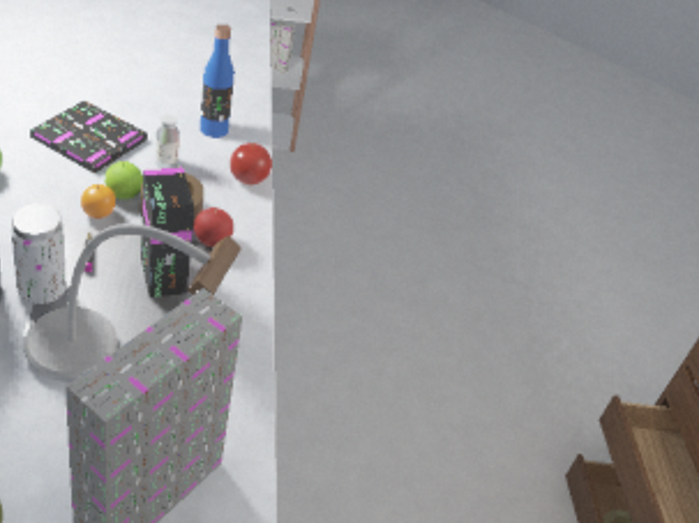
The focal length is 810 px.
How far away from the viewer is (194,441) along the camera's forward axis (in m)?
0.960

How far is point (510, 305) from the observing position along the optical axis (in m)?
2.781

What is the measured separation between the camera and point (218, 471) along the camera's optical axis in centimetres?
106.6

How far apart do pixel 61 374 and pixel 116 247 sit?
0.285 m

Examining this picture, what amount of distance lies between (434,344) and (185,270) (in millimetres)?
1458

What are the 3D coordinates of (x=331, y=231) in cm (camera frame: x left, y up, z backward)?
(6.5, 10.5, -288.5)

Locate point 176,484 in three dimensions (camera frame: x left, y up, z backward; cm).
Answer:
(20.7, -26.7, -98.4)

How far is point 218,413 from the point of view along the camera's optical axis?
975 millimetres

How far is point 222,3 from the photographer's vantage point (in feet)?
6.697

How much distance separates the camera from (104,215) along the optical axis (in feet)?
4.416

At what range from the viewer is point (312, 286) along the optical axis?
266.8 centimetres

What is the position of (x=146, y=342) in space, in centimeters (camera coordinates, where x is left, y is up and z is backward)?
(20.9, -8.5, -83.5)

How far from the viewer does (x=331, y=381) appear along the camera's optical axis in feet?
7.884

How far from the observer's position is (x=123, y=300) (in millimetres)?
1240

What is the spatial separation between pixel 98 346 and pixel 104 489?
0.347 m
